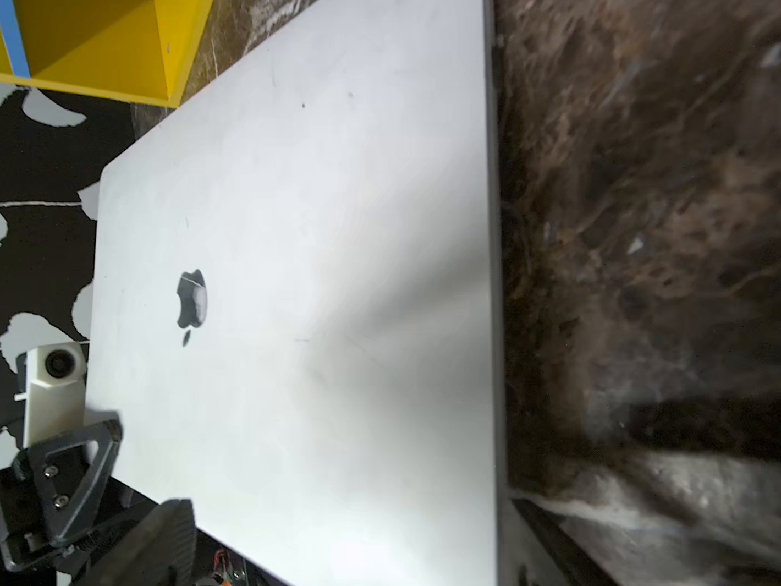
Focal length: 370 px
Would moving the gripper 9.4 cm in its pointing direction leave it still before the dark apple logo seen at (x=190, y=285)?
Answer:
Yep.
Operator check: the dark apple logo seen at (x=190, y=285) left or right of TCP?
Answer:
Left, judging by the image.
